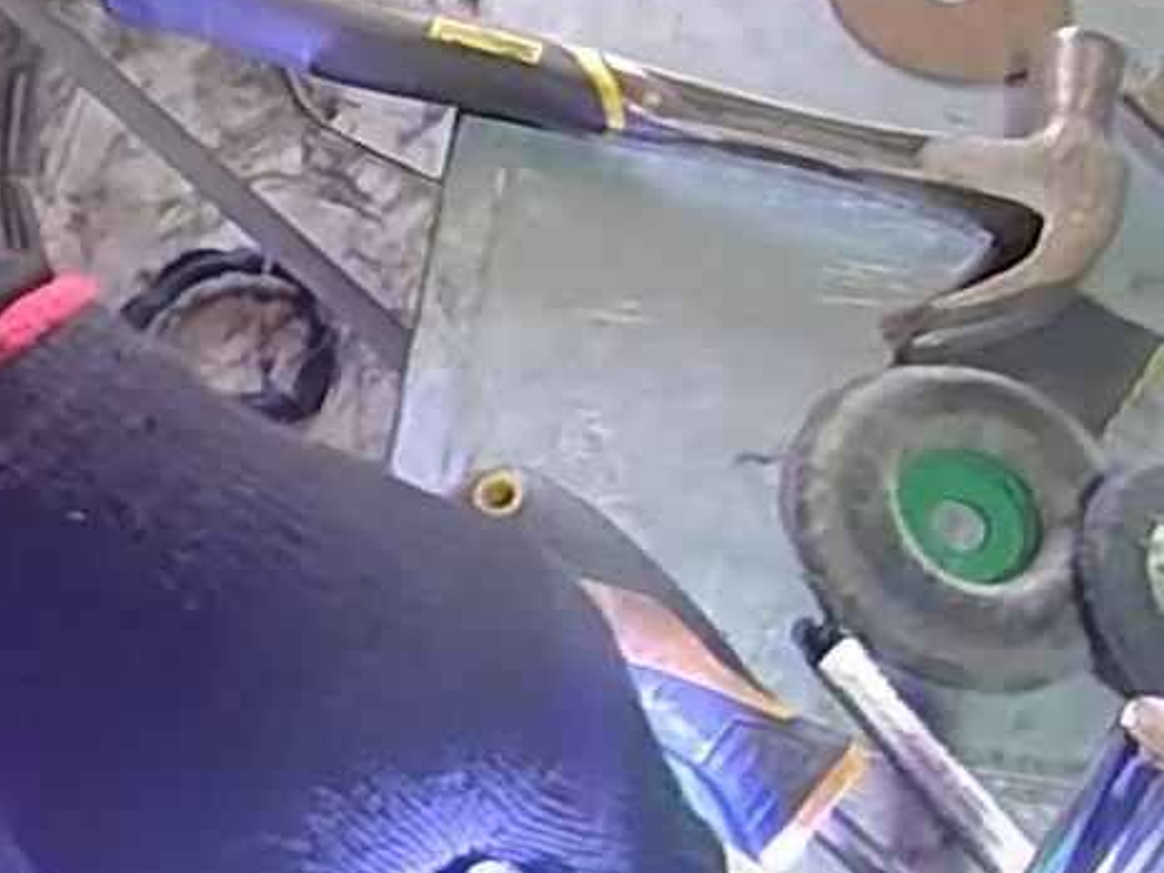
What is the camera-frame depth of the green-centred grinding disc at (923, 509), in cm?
40.0
